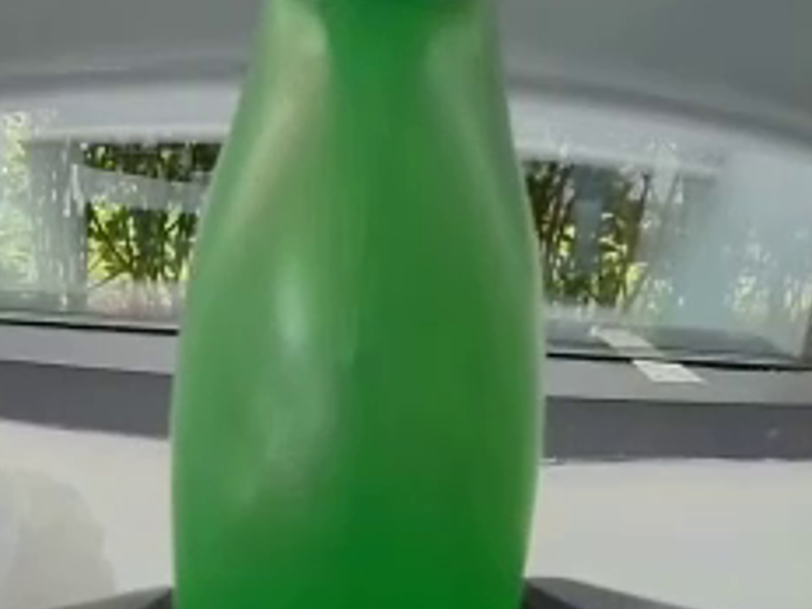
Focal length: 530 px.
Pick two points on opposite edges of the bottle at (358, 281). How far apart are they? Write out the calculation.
True span ≈ 5.0 cm
Edge pixels: (188, 275), (541, 288)
Span in the image = √((541 − 188)² + (288 − 275)²) = 353 px
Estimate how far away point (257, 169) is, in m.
0.071
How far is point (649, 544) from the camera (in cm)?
24.1
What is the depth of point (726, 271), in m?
0.406
